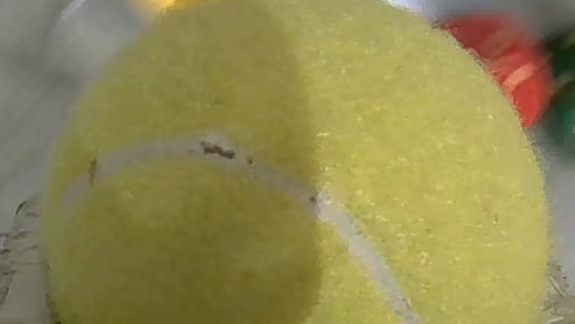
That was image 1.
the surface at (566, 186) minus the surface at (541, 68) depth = 7.0 centimeters
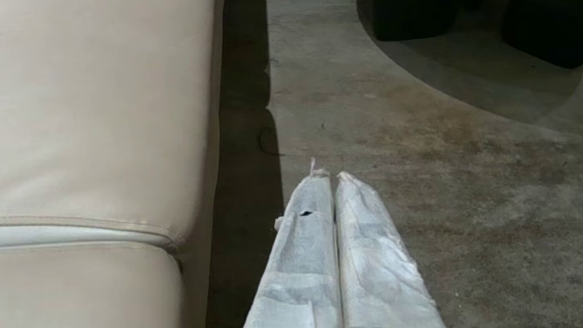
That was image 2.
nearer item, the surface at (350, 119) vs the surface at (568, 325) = the surface at (568, 325)
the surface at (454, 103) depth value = 131.1 centimeters
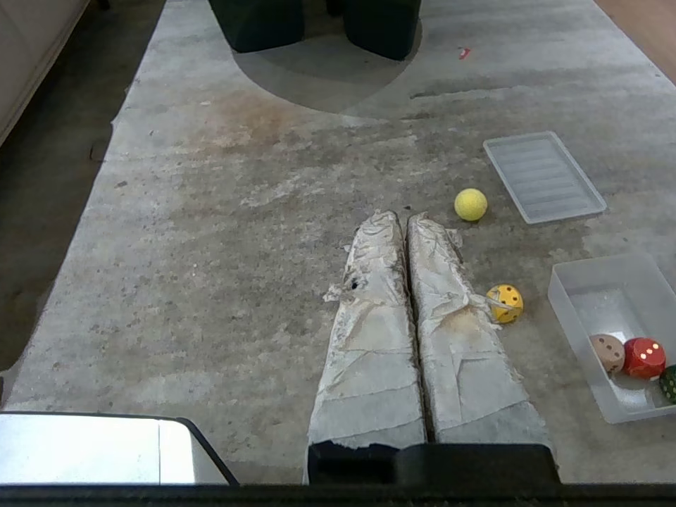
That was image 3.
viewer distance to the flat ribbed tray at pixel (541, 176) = 99.7 centimeters
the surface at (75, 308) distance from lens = 89.9 centimeters
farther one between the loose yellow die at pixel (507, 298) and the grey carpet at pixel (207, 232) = the grey carpet
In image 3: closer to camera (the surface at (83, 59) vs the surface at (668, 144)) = the surface at (668, 144)
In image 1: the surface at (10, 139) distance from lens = 33.1 centimeters
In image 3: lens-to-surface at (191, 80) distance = 137.0 centimeters
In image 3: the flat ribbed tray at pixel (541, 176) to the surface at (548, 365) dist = 45.9 centimeters
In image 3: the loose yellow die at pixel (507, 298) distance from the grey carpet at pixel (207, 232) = 62.5 centimeters
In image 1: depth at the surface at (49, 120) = 33.2 centimeters
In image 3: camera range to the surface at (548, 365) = 73.5 centimeters
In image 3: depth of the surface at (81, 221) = 104.6 centimeters
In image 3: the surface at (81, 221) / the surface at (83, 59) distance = 75.6 centimeters
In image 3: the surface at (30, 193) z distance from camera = 112.0 centimeters
